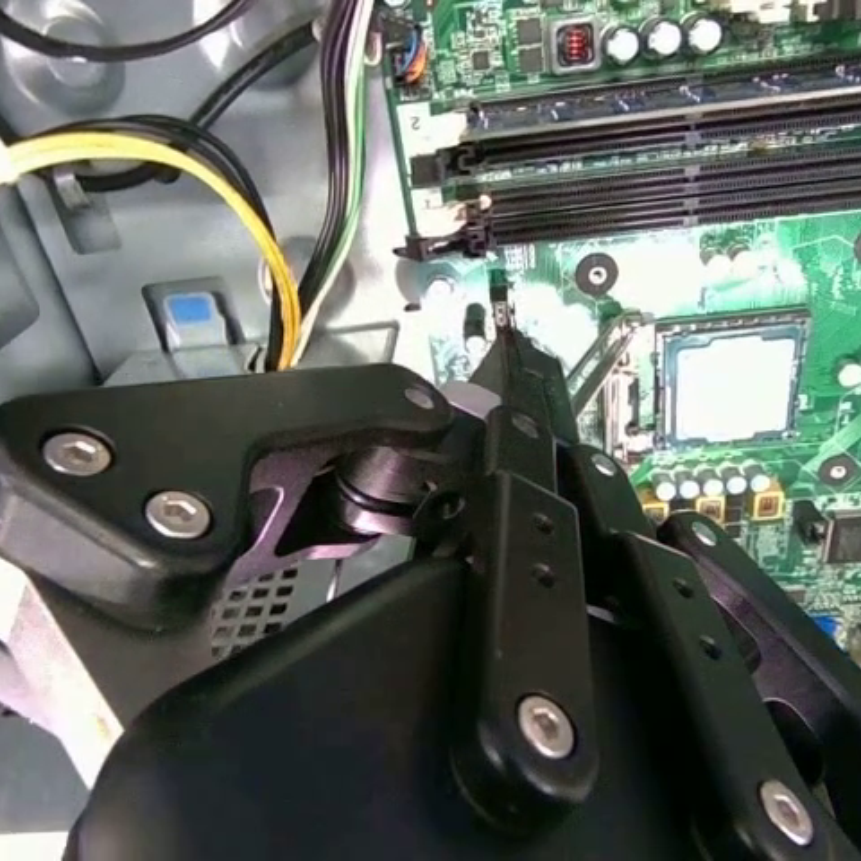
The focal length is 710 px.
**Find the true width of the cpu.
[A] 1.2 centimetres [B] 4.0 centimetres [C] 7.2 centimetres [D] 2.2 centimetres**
B

